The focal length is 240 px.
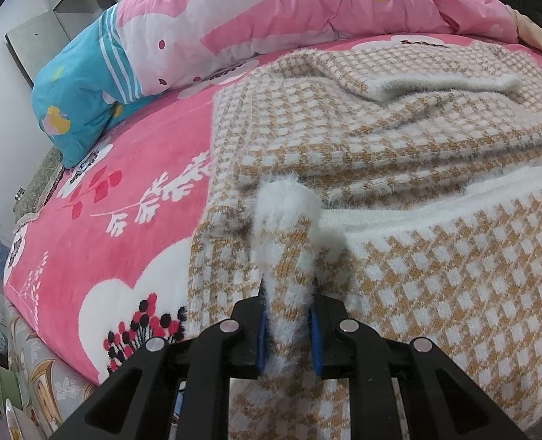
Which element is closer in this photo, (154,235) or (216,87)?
(154,235)

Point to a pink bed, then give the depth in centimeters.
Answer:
(122, 192), 27.4 centimeters

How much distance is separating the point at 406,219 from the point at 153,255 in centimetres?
18.2

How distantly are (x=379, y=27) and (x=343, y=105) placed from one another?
1.222ft

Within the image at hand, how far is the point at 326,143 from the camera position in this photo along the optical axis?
131 millimetres

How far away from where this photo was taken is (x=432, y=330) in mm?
79

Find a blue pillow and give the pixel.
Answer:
[79,105]

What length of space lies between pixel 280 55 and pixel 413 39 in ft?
0.87

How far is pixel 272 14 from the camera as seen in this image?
31.6 cm

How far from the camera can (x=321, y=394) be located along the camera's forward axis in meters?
0.09

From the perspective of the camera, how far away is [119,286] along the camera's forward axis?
17.6 cm

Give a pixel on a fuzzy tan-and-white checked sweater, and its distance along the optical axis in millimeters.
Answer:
[406,137], 122 millimeters

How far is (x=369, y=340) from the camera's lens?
6.7cm

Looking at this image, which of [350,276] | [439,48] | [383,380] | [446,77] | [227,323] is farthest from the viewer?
[439,48]

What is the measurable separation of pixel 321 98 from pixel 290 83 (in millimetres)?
41

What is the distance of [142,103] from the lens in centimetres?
53.3

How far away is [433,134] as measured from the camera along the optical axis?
0.11 meters

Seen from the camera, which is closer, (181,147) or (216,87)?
(181,147)

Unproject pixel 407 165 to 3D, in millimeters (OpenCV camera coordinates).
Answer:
(77, -32, 120)

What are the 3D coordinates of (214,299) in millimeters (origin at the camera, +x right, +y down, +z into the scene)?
(-32, 45, 128)
